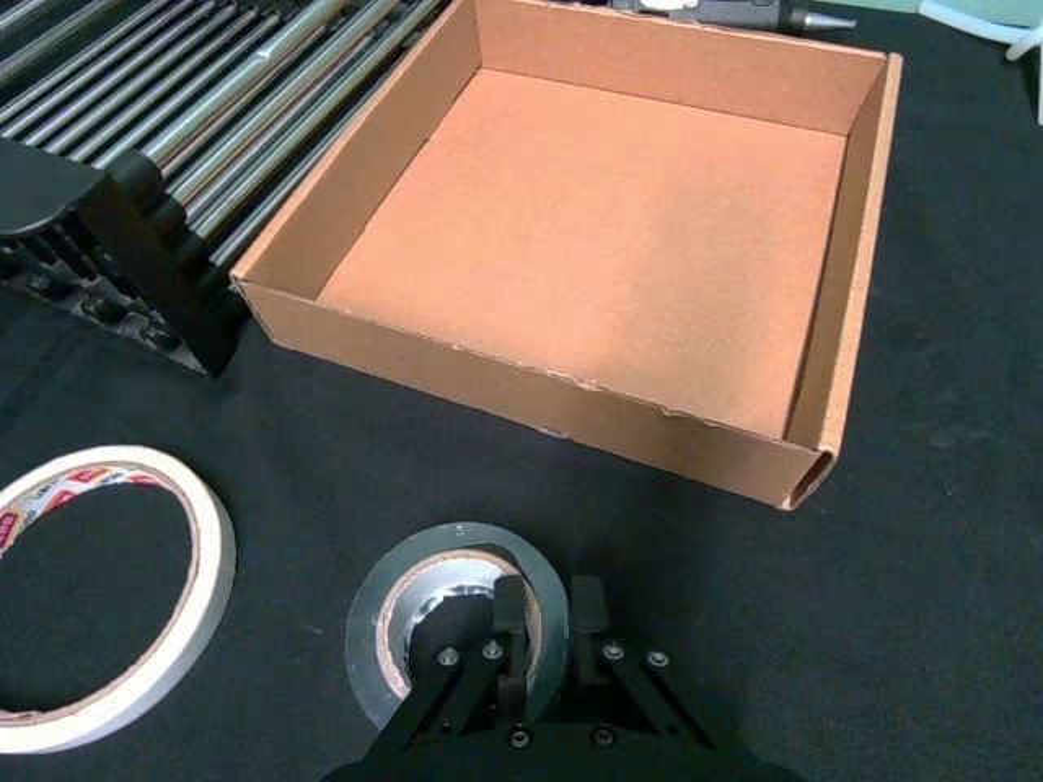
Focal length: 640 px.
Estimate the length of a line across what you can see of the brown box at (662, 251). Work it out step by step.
Actual span ≈ 20.1 cm
Edges: (297, 189), (865, 286)
Apparent span = √((865 - 297)² + (286 - 189)²) = 576 px
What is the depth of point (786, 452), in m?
0.177
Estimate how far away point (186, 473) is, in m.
0.211
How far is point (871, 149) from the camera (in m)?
0.239
